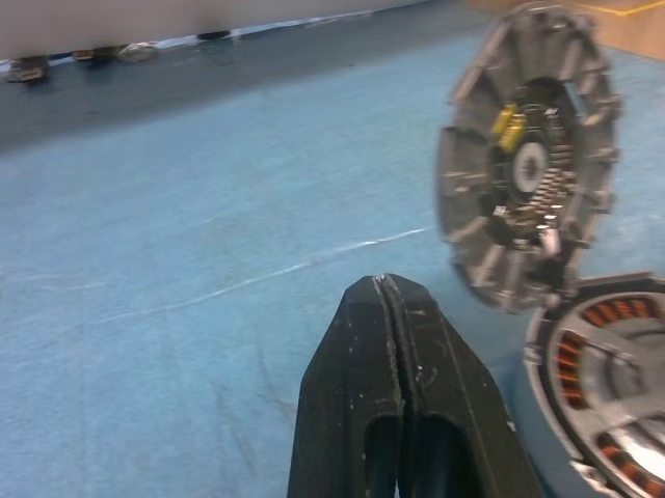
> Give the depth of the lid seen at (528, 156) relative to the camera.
approx. 12.7 centimeters
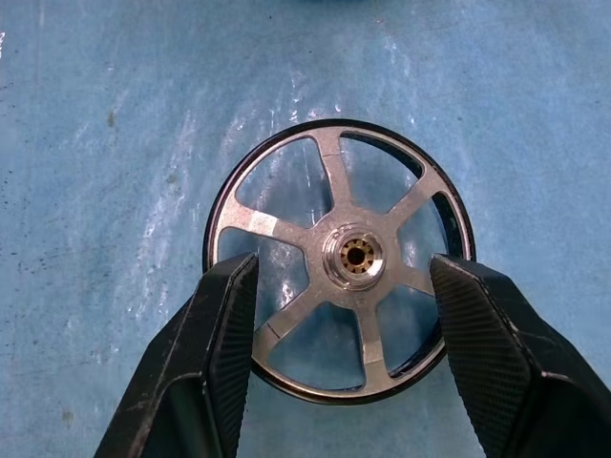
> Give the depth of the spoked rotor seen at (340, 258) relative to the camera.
approx. 9.8 centimeters
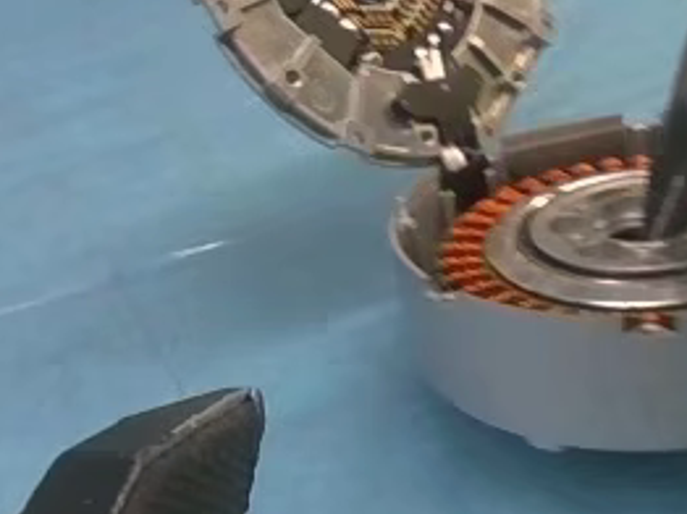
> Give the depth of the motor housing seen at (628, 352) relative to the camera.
approx. 15.2 centimeters
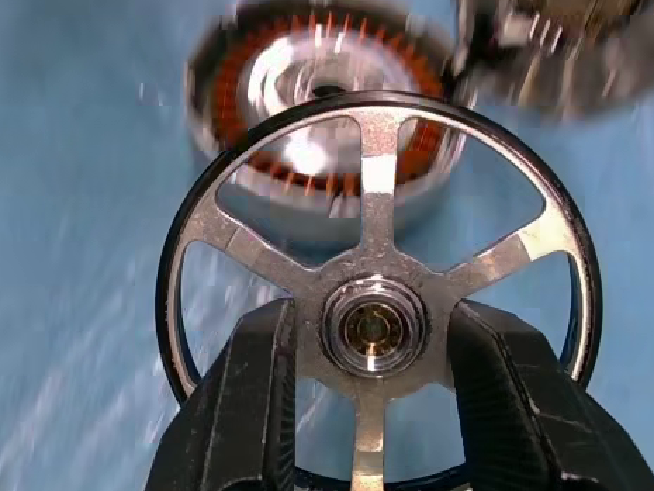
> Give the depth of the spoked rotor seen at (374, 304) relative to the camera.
approx. 9.5 centimeters
